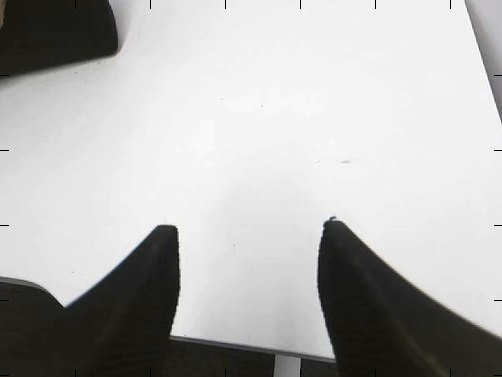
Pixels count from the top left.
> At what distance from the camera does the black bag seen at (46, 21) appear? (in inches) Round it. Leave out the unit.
15
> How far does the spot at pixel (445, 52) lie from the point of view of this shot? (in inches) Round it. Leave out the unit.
19
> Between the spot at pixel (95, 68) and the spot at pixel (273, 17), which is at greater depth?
spot at pixel (273, 17)
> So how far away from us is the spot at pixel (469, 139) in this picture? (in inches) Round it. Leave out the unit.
17
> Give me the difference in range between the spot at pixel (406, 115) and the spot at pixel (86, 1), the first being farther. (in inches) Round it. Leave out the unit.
2
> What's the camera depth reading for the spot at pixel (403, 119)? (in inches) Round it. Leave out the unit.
17
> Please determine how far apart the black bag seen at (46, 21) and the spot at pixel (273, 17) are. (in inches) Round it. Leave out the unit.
10
